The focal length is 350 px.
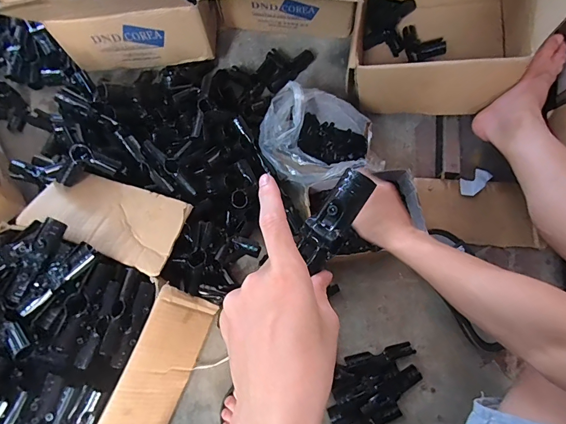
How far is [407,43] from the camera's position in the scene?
793 millimetres

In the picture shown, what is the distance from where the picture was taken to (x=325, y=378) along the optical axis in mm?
218

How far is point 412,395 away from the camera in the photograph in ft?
2.086

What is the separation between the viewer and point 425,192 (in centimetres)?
74.0

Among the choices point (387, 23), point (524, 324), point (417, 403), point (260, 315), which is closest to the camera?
point (260, 315)

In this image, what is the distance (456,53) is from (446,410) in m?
0.825

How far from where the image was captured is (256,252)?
0.671 meters

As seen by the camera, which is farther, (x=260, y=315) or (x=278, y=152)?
(x=278, y=152)

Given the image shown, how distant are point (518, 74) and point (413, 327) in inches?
20.56

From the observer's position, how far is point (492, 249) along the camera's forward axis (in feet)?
2.321

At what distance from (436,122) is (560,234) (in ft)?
1.205

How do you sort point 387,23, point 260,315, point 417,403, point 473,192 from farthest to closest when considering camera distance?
point 387,23 > point 473,192 > point 417,403 > point 260,315

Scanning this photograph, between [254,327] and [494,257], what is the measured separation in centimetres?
65.8

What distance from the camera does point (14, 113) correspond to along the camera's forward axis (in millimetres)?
834

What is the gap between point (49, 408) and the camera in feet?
1.642

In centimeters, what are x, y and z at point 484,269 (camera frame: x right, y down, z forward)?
(24.6, 7.0, 41.5)

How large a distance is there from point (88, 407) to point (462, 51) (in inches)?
42.27

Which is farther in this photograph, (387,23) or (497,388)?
(387,23)

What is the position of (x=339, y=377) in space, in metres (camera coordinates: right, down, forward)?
(0.104, 0.304, 0.638)

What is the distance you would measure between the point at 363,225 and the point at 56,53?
82.7 cm

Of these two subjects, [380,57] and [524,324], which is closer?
[524,324]

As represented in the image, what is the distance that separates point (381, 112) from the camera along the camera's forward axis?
79.8 cm

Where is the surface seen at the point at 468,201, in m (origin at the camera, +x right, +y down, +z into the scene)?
(0.401, -0.023, 0.742)
